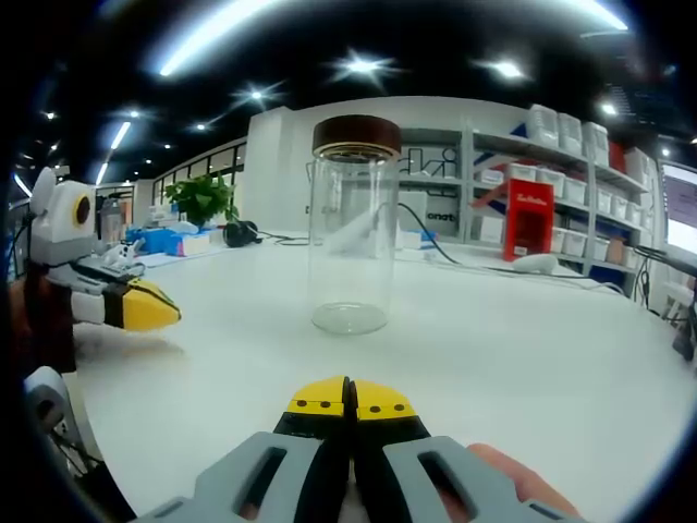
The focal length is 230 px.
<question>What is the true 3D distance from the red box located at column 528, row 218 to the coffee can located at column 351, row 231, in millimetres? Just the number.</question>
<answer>663</answer>
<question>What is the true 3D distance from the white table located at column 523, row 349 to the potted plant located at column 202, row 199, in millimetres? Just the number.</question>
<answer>959</answer>
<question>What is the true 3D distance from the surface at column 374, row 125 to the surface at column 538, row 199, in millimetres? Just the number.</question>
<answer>659</answer>
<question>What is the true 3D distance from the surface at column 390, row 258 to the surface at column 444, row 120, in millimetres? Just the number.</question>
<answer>2918</answer>
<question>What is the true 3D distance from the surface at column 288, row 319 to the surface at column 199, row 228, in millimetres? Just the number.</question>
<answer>758</answer>
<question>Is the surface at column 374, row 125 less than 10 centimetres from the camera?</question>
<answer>No</answer>
